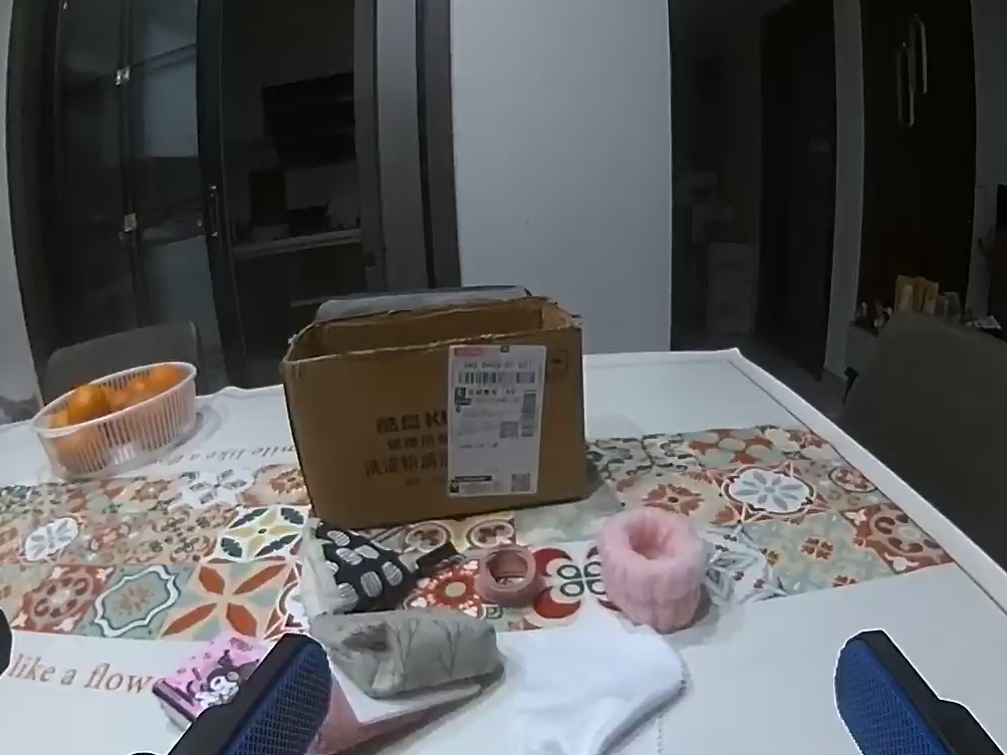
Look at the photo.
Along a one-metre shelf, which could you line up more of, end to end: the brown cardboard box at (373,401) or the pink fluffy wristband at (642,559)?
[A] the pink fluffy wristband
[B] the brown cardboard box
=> A
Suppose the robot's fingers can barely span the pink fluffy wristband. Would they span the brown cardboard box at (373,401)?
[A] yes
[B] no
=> B
